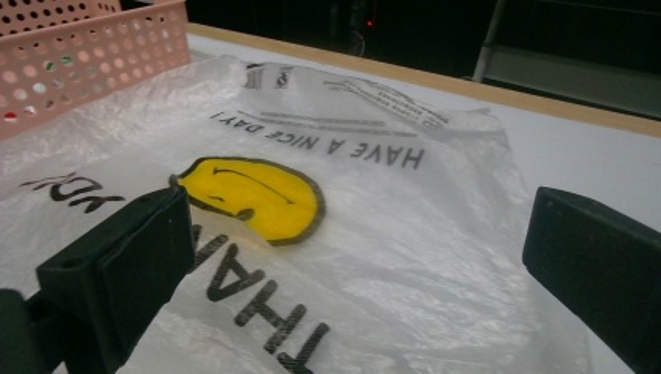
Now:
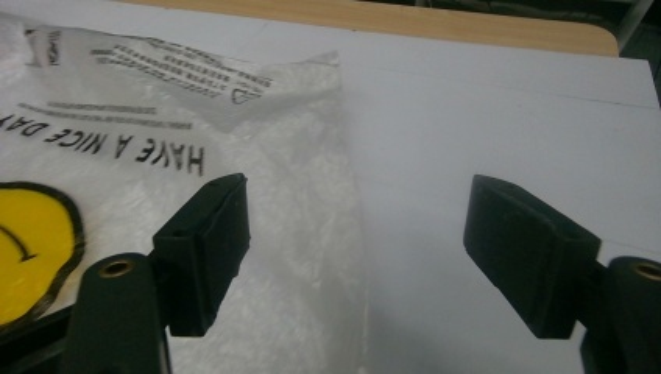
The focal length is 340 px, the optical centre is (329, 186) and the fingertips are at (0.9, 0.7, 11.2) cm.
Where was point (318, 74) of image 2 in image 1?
[482, 120]
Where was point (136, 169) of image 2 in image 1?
[349, 161]
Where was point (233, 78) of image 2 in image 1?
[424, 113]
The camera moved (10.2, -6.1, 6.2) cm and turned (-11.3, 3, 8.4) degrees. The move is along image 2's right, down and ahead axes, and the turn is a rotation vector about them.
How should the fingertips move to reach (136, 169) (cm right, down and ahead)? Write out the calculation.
Match in image 1: (349, 161)
Lens distortion: small
Corrected for the turn = (349, 161) rotated by (11.3, -3, -8.4) degrees = (323, 91)
Disparity in x = 323 − 136 = 187 px
Pixels from centre = 323 − 329 = -6 px
Depth = (focal length × move right − pixels from centre × move ahead) / disparity = (340 × 10.2 − (-6) × 6.2) / 187 = (3468 − (-37.2)) / 187 = 3505.2 / 187 = 18.7 cm
Right of the camera = (x − centre x) × depth / focal length = (136 − 329) × 18.7 / 340 = -10.6 cm
Down from the camera = (y − centre y) × depth / focal length = (169 − 186) × 18.7 / 340 = -0.9 cm
Offset = (right, down, depth) − fingertips = (-10.6, -0.9, 18.7) − (0.9, 0.7, 11.2) = (-11.5, -1.6, 7.5) cm
Would the fingertips close on that exact spot? no
